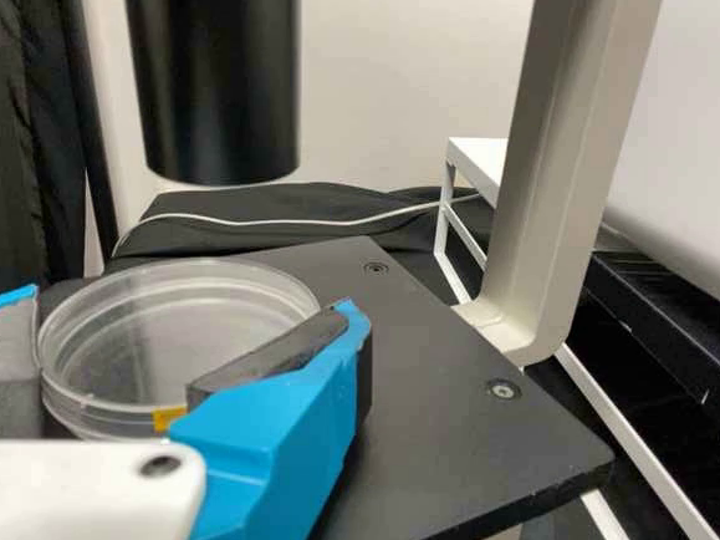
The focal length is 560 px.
I need the actual distance from the point at column 64, row 116 to the point at column 461, row 260, not the on-screen one. Report lengths in cm. Round it.
57
Which sits further from the lens, the point at column 553, row 322 or the point at column 40, row 21?
point at column 40, row 21
Does the point at column 64, row 116 or the point at column 433, row 464 sit farther from the camera?
point at column 64, row 116
Would you say the point at column 608, row 396 or the point at column 461, row 260 is farther from the camera?
point at column 461, row 260
What depth would a depth sensor at the camera report for the point at column 506, row 482, in cm? Round it.
16
How far is the point at column 433, row 464 away from the point at column 40, row 21, in cm? Round it.
77
